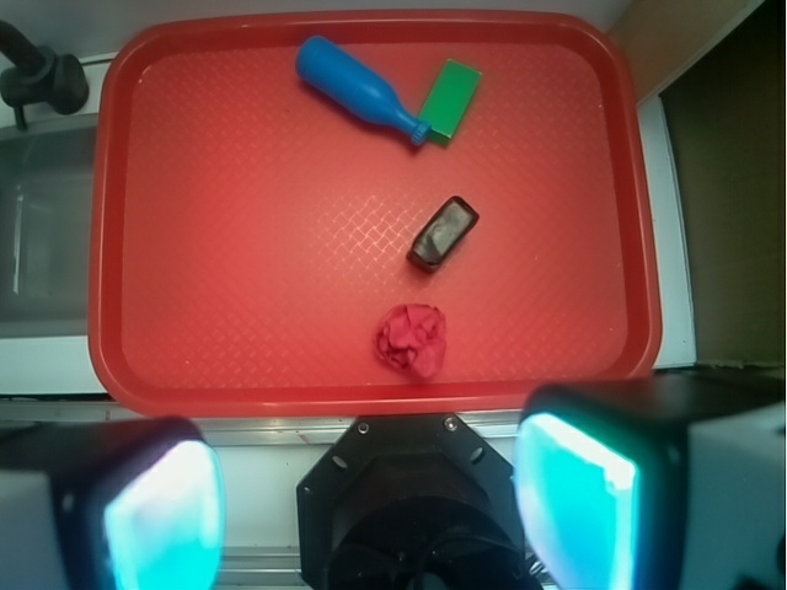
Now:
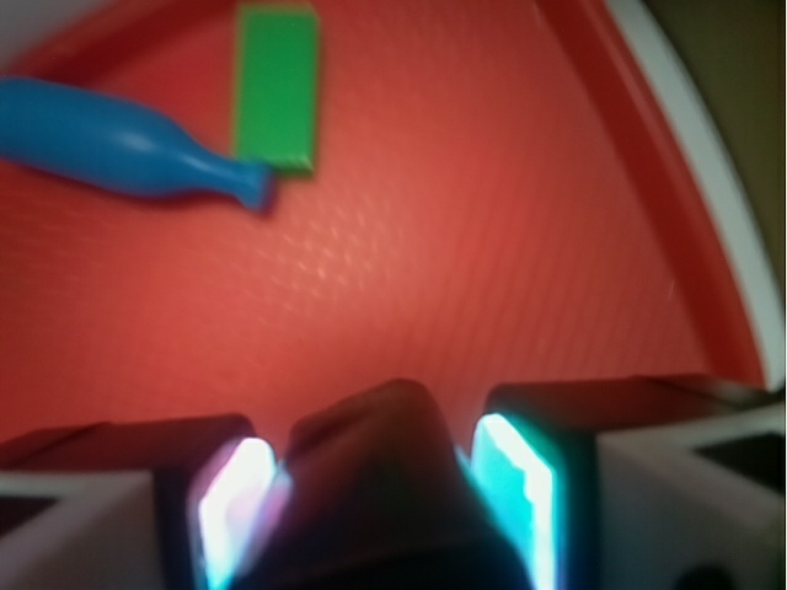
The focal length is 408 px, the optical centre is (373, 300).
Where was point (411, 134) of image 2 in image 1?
[502, 147]
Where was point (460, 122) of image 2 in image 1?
[530, 151]
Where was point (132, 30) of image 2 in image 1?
[387, 42]
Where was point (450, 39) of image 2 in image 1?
[541, 110]
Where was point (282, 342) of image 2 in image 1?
[395, 219]
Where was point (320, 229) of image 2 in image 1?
[438, 173]
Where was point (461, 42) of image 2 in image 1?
[546, 114]
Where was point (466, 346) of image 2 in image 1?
[488, 262]
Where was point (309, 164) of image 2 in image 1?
[447, 139]
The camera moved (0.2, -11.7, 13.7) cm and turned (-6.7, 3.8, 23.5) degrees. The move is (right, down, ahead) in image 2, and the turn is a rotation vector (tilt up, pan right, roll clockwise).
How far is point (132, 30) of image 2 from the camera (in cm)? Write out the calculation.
Same point in image 1: (387, 42)
Lens distortion: too large to triangulate
Depth ≈ 16.5 cm
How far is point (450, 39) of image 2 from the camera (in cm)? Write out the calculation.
Same point in image 1: (541, 110)
Lens distortion: too large to triangulate
Depth ≈ 18.0 cm
